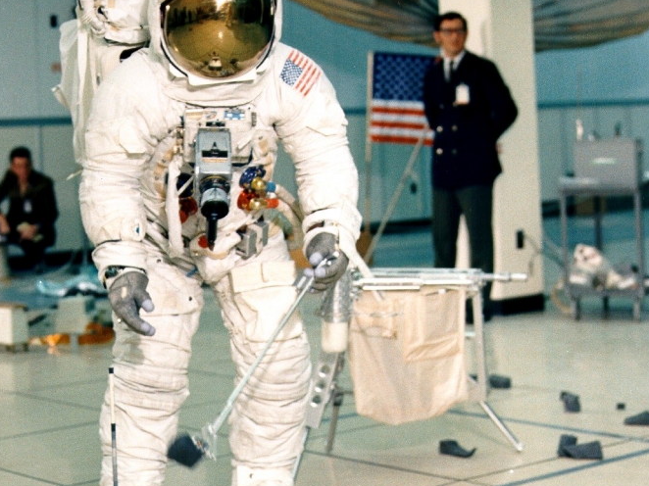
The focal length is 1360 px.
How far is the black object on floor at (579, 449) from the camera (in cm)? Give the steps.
Opposite edges: (557, 446), (602, 452)
True size: about 14.4 cm
Apparent size = sqrt((602 - 557)^2 + (452 - 446)^2) = 45 px
Depth = focal length * true size / apparent size = 1360 * 14.4 / 45 = 435.2 cm
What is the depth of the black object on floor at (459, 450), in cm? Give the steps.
Opposite edges: (438, 445), (475, 452)
True size: about 12.2 cm
Apparent size = sqrt((475 - 438)^2 + (452 - 445)^2) = 38 px
Depth = focal length * true size / apparent size = 1360 * 12.2 / 38 = 436.6 cm
